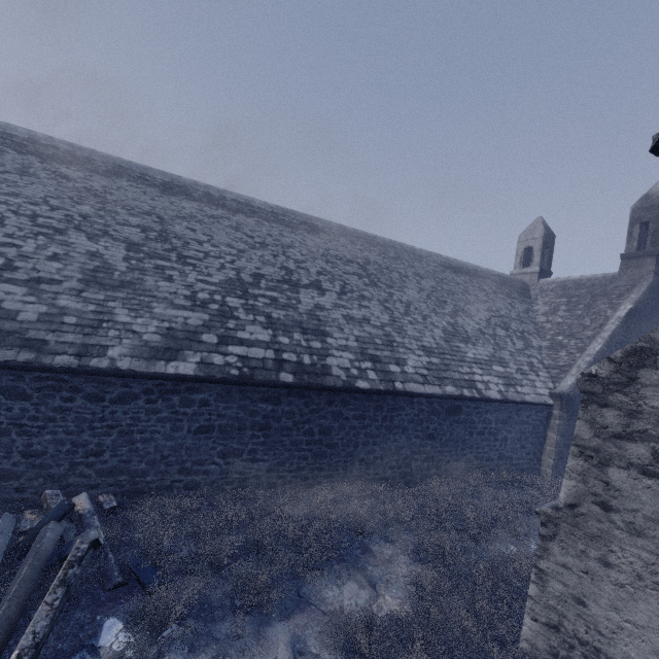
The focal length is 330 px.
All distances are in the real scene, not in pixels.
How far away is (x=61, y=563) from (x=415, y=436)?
7779mm

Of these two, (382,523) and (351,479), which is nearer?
(382,523)

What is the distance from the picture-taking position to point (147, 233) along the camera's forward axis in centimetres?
951

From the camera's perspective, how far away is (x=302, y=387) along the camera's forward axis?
301 inches

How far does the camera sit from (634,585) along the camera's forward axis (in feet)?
12.2

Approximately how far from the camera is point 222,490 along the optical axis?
7.21 m

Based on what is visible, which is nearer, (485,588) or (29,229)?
(485,588)

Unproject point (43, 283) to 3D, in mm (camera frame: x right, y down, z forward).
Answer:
(-5921, -950, 6828)

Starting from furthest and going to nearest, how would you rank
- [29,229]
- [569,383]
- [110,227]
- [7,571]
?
[569,383] > [110,227] > [29,229] > [7,571]

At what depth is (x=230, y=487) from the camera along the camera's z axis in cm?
727

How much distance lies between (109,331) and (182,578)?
182 inches

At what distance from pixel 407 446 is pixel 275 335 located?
4.81 meters

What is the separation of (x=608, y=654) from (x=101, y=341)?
8.80 m

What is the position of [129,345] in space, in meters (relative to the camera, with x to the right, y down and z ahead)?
(-3.99, 0.32, 6.57)

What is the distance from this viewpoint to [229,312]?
27.3 ft

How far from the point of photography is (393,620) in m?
4.41

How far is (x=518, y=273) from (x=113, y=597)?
23066 millimetres

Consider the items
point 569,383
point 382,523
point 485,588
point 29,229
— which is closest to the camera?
point 485,588

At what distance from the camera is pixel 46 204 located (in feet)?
28.4

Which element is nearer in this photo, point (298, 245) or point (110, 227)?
point (110, 227)

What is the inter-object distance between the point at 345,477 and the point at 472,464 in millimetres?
4472

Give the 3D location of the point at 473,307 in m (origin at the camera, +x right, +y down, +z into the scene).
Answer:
(6.29, -0.97, 14.42)

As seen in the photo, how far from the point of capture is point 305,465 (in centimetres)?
798
